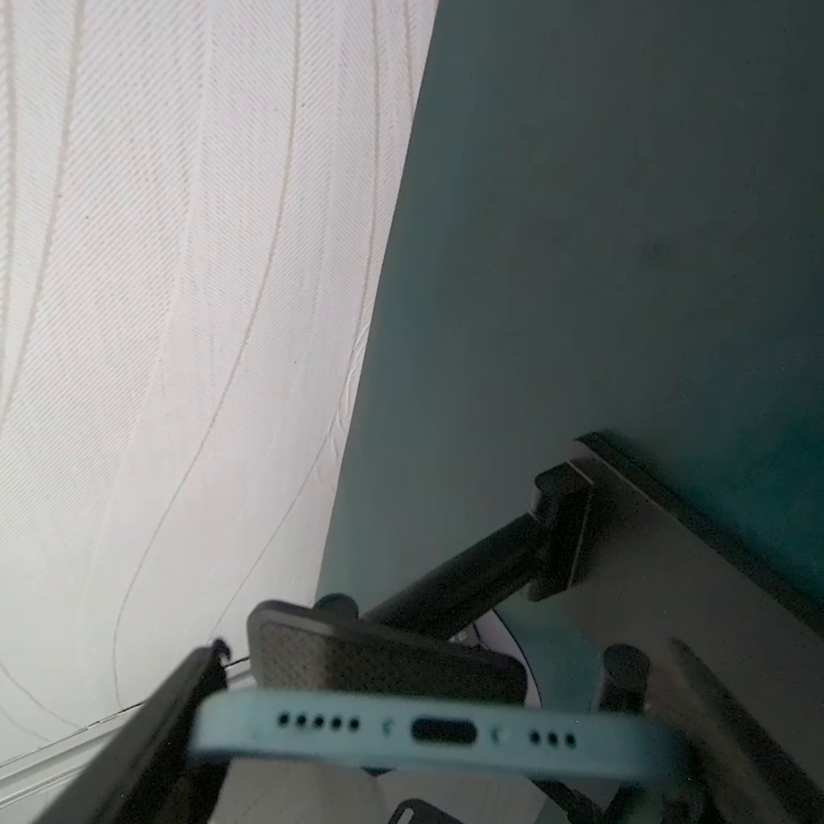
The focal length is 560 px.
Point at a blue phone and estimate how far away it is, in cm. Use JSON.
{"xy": [364, 731], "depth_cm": 7.1}
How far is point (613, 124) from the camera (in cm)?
17.7
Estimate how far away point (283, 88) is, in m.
0.259
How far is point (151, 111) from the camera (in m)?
0.237
